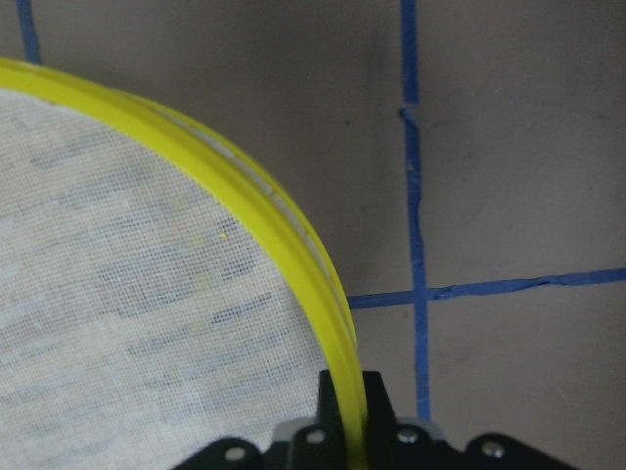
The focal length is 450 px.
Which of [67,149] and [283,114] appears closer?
[67,149]

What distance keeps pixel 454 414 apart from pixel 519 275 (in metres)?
0.12

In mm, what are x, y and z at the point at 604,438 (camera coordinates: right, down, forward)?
(227, 163, 356)

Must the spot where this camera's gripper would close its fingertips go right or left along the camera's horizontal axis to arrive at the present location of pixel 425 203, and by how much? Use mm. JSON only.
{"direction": "right", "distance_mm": 63}

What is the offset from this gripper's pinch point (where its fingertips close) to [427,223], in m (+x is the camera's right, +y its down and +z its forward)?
(0.065, -0.066, 0.157)

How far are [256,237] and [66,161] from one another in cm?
8.6

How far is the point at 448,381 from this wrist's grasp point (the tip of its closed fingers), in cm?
20.8

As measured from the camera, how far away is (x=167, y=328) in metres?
0.15

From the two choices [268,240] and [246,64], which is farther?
[246,64]

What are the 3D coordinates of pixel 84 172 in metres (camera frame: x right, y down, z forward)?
(-0.072, -0.018, 0.139)

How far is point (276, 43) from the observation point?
0.949 feet

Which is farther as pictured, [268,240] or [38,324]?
[38,324]

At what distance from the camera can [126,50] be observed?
0.29 metres

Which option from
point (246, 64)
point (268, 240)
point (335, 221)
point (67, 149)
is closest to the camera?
point (268, 240)

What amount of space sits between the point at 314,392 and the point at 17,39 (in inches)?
11.56

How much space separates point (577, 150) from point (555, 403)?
0.19m

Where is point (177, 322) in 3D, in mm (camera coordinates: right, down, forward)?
(-47, 30, 150)

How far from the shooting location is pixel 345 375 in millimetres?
118

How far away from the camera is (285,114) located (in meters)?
0.30

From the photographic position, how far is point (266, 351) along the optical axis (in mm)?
144

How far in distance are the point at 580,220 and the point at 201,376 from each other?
285 millimetres

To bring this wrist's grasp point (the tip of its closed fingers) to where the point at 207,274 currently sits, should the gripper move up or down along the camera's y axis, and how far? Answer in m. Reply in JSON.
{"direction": "up", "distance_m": 0.047}

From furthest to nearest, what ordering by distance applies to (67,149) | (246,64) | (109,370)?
1. (246,64)
2. (109,370)
3. (67,149)

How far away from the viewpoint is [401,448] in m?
0.11

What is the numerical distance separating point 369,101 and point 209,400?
21.6cm

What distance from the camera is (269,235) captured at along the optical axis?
8.6cm

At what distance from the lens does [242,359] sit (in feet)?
0.48
